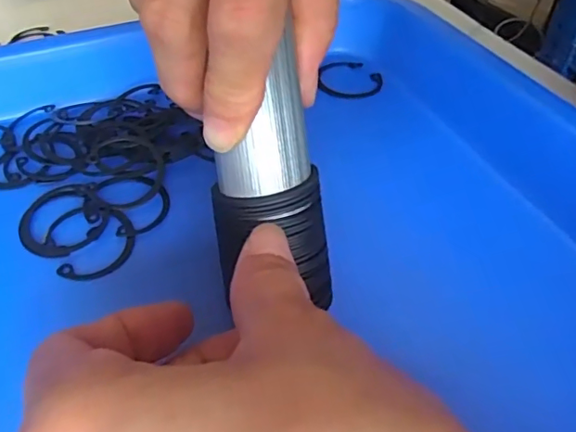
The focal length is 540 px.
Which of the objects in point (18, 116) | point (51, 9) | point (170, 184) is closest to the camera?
point (170, 184)

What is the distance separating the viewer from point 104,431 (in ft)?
0.296

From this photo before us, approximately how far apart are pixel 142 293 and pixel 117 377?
100mm

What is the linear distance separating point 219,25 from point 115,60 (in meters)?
0.163

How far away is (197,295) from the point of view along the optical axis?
194 millimetres

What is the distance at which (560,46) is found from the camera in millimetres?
1344

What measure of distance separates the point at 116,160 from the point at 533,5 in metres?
1.679

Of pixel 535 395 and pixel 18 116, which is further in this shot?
pixel 18 116

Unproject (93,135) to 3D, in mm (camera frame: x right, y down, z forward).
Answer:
(-93, -38, 241)

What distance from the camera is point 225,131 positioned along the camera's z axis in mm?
157

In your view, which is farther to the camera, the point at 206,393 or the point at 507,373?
the point at 507,373

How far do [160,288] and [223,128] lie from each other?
72 mm

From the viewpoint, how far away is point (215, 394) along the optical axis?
0.295 feet

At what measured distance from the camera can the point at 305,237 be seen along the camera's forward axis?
6.80 inches

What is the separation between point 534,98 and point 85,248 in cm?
19.8

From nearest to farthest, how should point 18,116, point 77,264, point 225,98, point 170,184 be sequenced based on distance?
point 225,98, point 77,264, point 170,184, point 18,116

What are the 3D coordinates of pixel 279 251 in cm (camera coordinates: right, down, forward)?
(-0.3, 0.9, 15.7)

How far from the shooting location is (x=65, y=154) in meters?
0.247

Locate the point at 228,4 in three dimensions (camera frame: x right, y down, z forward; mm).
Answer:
(-15, -52, 125)

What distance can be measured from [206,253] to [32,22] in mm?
245

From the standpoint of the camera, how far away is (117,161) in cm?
23.7

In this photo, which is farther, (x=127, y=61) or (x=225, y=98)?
(x=127, y=61)

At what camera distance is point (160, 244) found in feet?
0.692
